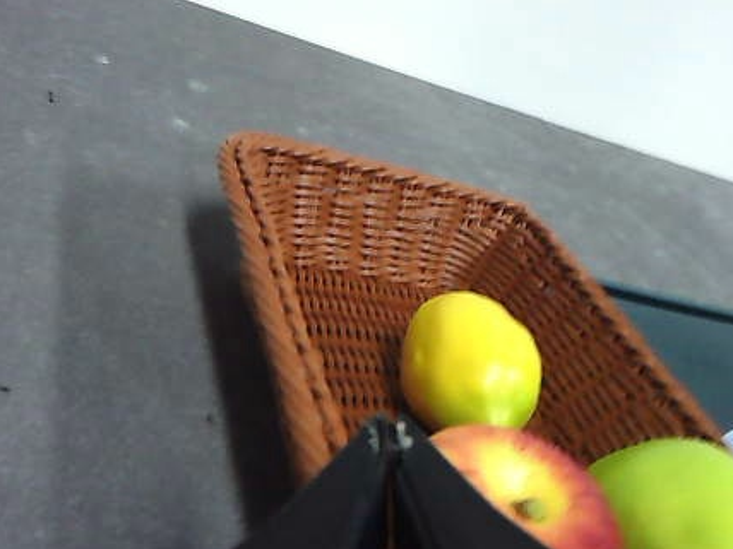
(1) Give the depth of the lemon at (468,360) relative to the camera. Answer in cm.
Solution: about 30.1 cm
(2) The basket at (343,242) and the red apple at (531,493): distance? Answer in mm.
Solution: about 214 mm
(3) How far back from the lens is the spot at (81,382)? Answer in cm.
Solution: about 29.1 cm
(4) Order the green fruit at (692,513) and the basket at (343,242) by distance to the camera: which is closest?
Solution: the green fruit
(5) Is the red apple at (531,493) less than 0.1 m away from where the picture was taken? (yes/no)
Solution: no
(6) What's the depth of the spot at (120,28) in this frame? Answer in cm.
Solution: about 59.2 cm
